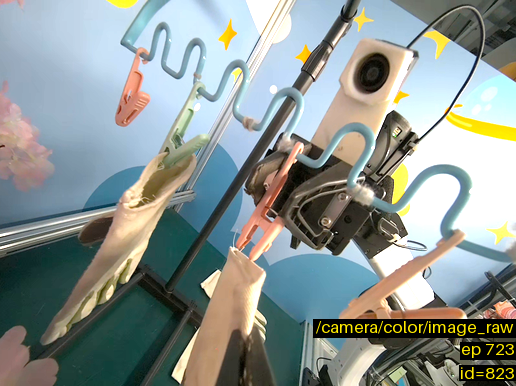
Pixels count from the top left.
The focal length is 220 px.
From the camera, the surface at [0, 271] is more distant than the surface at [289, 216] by 21.5 centimetres.
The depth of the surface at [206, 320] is 12.3 centimetres.
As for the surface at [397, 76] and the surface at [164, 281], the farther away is the surface at [164, 281].
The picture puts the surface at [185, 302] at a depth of 53.4 centimetres.
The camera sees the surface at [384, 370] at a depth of 7.1 centimetres.
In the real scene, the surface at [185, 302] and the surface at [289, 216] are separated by 50.9 centimetres, point to point.
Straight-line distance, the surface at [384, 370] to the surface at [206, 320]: 9.2 centimetres.
